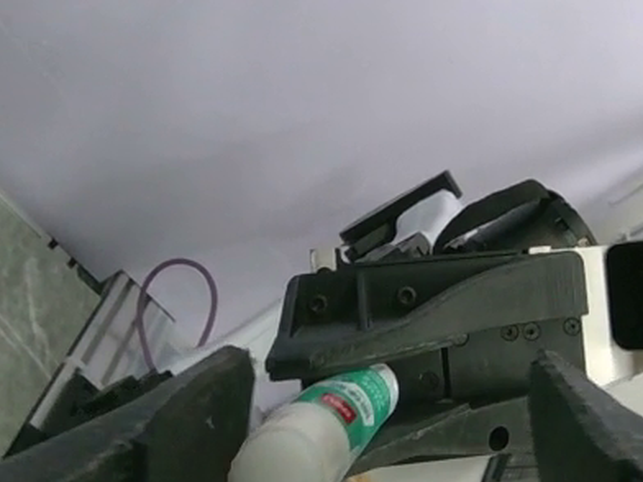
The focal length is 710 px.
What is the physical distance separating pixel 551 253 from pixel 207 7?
2.005ft

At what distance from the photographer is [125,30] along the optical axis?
0.774m

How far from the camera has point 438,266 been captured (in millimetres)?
237

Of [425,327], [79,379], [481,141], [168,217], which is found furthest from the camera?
[168,217]

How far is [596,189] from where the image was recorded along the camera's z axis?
0.855m

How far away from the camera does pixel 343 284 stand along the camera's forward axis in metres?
0.239

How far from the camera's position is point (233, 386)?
0.445 ft

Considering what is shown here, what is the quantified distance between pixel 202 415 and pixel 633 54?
791mm

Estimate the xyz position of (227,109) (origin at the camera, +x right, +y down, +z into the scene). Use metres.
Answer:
(-0.100, -0.145, 0.809)

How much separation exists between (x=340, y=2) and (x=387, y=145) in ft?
0.541

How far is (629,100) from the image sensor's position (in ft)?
2.620

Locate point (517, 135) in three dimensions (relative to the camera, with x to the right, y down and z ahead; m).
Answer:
(0.232, -0.125, 0.817)

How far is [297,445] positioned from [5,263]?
0.701 metres

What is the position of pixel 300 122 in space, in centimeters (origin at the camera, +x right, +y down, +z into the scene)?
(-2.0, -13.3, 81.3)

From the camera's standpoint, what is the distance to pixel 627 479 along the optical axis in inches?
3.01

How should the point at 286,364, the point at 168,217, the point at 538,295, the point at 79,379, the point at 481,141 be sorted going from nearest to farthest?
the point at 286,364, the point at 538,295, the point at 79,379, the point at 481,141, the point at 168,217

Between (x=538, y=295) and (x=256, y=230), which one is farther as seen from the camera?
(x=256, y=230)

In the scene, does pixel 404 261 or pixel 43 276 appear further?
pixel 43 276

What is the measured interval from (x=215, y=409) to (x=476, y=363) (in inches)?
5.41

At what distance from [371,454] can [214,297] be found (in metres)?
0.758

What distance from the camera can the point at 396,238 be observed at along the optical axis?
58.5 cm

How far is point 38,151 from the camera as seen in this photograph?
843 mm

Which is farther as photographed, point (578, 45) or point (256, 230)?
point (256, 230)
